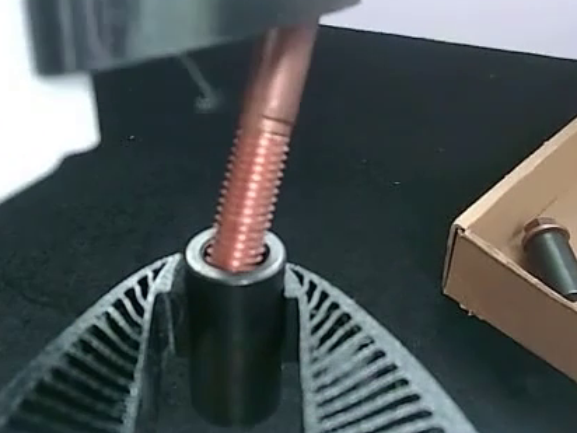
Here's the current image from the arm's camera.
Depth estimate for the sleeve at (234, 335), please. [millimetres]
120 mm
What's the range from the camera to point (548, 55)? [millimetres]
446 mm
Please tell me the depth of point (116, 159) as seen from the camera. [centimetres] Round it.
38 cm
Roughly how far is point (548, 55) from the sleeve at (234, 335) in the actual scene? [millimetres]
400 mm
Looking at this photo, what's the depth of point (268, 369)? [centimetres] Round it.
13 cm
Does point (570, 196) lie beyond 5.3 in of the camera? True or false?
true
